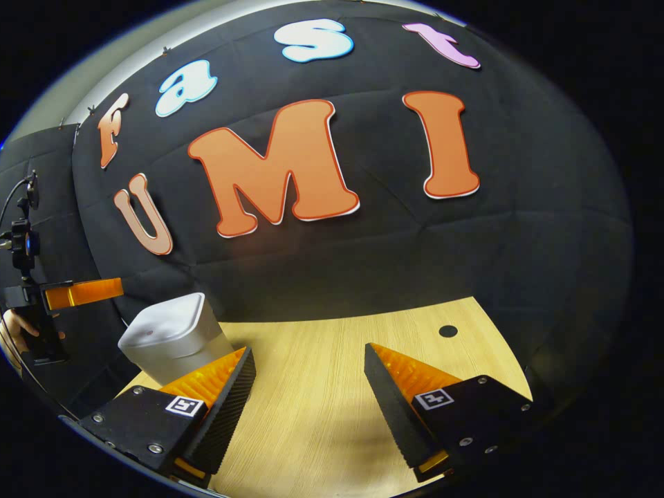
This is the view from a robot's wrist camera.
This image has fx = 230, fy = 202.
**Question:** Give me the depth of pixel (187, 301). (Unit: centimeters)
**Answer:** 39

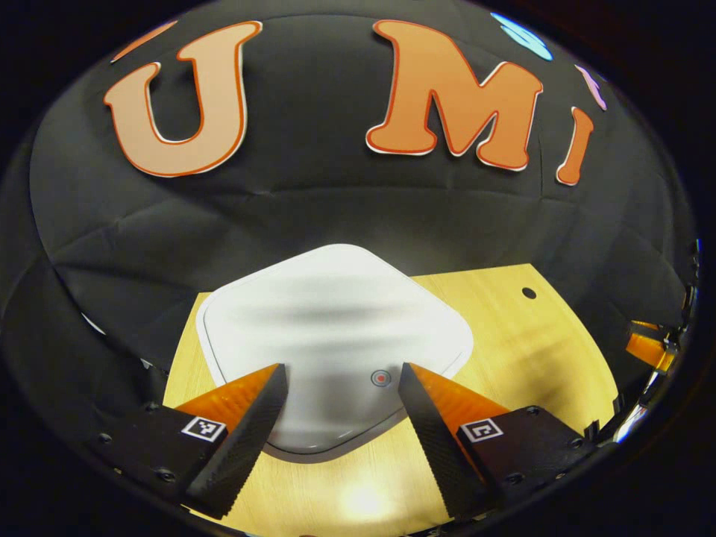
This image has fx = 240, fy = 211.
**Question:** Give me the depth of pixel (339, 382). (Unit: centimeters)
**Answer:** 16

